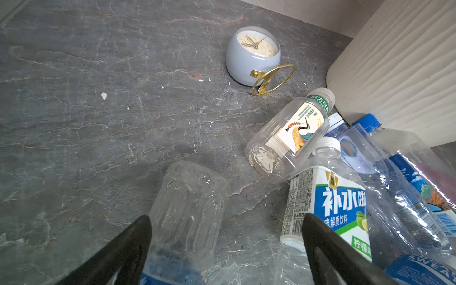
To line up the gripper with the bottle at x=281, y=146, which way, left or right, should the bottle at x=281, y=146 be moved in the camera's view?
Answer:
left
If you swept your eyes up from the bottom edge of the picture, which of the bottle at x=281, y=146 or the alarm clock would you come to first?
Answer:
the bottle
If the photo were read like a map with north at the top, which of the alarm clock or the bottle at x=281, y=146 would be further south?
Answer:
the bottle
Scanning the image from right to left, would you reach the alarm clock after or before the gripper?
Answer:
before
